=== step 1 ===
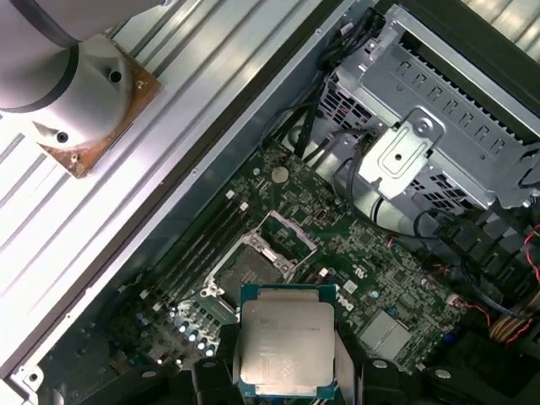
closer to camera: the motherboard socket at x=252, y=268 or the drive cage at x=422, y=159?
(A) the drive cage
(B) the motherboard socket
(A) the drive cage
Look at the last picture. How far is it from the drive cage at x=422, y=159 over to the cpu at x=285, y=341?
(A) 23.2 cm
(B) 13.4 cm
(A) 23.2 cm
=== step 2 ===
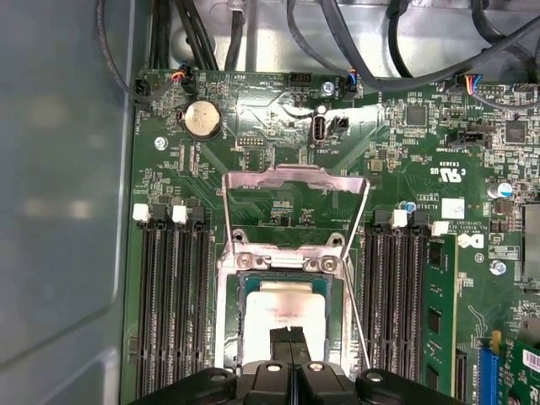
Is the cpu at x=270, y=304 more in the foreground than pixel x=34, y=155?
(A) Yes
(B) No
(B) No
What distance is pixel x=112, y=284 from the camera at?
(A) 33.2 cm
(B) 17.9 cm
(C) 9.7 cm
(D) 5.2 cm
(B) 17.9 cm
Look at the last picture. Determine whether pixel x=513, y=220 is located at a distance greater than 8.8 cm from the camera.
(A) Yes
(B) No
(A) Yes
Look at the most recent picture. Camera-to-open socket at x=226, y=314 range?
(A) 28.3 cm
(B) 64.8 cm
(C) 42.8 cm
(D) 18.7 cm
(D) 18.7 cm
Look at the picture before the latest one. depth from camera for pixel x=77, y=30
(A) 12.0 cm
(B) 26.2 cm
(B) 26.2 cm
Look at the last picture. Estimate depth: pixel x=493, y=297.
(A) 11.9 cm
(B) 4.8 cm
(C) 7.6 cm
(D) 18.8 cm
(D) 18.8 cm
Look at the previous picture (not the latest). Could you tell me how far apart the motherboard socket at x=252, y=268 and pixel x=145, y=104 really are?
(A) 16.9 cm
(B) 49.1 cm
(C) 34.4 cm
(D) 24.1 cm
(D) 24.1 cm
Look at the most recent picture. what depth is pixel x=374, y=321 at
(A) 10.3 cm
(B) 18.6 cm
(B) 18.6 cm
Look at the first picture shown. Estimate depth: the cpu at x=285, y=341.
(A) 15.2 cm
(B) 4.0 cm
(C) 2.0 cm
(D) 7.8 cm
(A) 15.2 cm
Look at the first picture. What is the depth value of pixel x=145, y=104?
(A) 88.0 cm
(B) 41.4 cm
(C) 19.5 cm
(B) 41.4 cm
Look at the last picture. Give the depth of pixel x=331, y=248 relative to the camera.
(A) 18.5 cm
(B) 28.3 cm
(A) 18.5 cm
